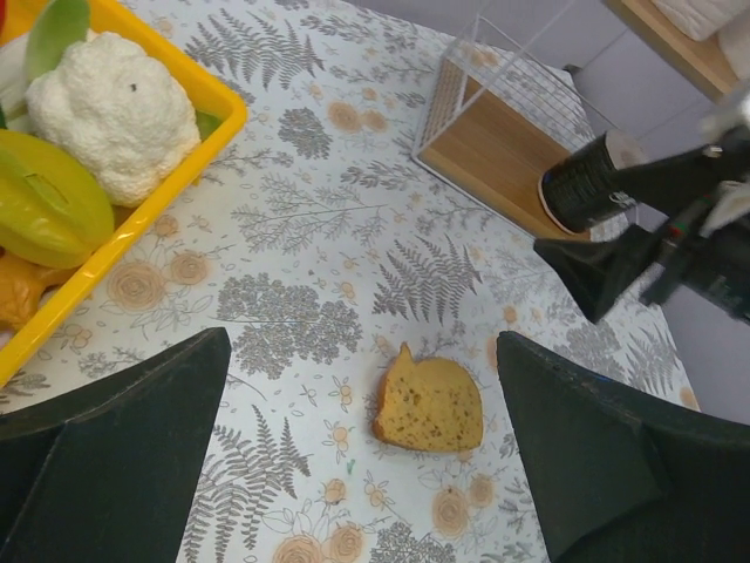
**From the camera's view, the space between the plain white paper towel roll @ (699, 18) and the white cauliflower lies on which side of the plain white paper towel roll, left or right?**
Left

**Which way should the plain white paper towel roll be pushed to move it toward the nearest side edge of the photo, right or left?**
Right

**In normalised coordinates running from -1 at the right edge to +1 at the left edge, is the white cauliflower's horizontal coordinate negative or positive?**
Positive

